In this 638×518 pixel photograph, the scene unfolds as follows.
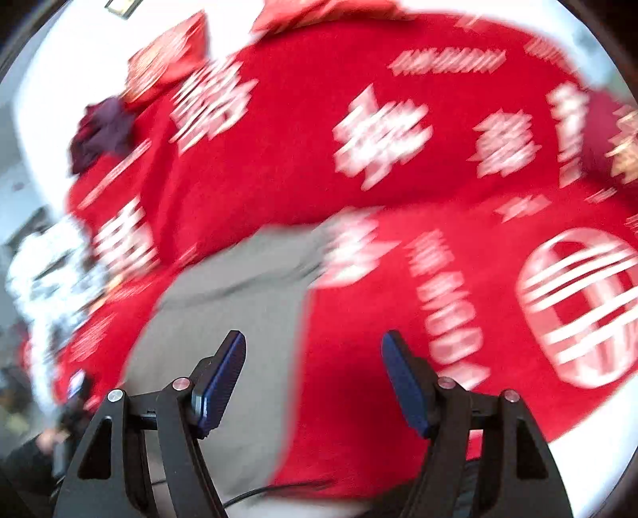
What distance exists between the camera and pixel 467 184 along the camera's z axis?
1.524 ft

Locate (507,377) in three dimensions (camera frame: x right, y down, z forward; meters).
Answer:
(0.191, 0.104, 0.169)

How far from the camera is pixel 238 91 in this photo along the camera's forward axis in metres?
0.456

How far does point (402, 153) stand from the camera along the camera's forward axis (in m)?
0.456

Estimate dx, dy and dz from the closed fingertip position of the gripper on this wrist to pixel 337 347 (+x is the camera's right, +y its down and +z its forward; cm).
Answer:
(2.6, 5.1, 14.4)

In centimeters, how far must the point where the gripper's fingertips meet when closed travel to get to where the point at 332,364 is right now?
14.6

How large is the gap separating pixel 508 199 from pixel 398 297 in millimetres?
413

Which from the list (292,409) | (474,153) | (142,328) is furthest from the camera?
(142,328)

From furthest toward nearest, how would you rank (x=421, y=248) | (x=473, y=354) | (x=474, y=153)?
(x=474, y=153), (x=421, y=248), (x=473, y=354)

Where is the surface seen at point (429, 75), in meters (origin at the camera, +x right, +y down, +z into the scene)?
(0.264, -0.445, 0.376)

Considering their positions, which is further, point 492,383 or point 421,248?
point 421,248

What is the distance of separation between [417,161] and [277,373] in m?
0.484

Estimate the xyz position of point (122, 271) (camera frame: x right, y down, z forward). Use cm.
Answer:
(-74.2, -0.3, 74.1)

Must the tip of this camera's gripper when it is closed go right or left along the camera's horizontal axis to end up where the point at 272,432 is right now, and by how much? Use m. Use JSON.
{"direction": "left", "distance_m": 0.045}

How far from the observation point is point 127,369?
37.8 cm

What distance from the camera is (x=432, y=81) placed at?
0.380 m

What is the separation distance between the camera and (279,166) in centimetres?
51.1

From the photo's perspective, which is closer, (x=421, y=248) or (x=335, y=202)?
(x=421, y=248)

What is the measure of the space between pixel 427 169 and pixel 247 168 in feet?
1.343

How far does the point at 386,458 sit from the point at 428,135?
0.566 meters

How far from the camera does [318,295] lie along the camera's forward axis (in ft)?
1.160

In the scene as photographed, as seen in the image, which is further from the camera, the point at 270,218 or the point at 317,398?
the point at 270,218

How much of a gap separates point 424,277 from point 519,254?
0.174m

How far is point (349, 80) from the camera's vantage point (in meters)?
0.417

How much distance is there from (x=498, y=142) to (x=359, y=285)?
1.645ft

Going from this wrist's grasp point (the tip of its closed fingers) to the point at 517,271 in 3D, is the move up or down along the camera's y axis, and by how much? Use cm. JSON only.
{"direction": "up", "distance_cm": 3.8}

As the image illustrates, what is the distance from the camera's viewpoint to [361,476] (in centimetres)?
16.1
